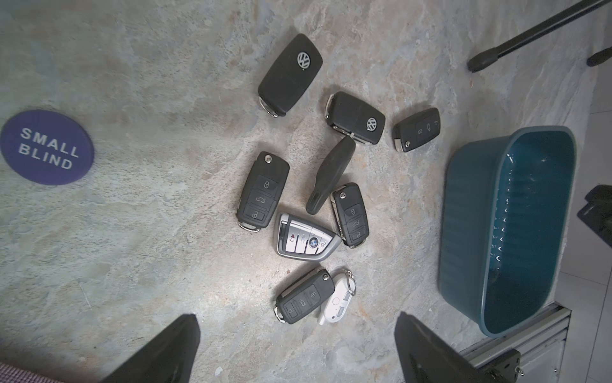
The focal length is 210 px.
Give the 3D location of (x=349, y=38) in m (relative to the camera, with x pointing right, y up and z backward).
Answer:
(0.051, 0.149, -0.211)

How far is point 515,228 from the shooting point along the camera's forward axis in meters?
0.347

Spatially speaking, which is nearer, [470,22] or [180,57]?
[180,57]

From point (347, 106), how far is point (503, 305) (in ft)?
1.166

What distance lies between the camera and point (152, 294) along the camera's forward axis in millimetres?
184

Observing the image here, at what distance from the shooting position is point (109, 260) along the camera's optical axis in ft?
0.555

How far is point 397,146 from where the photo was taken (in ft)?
0.799

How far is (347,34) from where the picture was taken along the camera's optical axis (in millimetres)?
210

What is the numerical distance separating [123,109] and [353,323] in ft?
1.019

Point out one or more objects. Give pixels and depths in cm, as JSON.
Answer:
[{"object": "black key", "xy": [305, 298], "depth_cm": 22.0}, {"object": "white fob", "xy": [337, 301], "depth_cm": 24.2}]

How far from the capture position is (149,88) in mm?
161

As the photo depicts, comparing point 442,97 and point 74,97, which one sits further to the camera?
point 442,97

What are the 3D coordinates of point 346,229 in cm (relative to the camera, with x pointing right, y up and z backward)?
(5.1, -3.0, -22.7)

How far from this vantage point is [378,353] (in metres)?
0.296

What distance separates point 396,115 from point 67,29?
0.935 ft

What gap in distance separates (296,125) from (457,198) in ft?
0.735

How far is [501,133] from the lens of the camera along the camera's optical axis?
1.040 feet
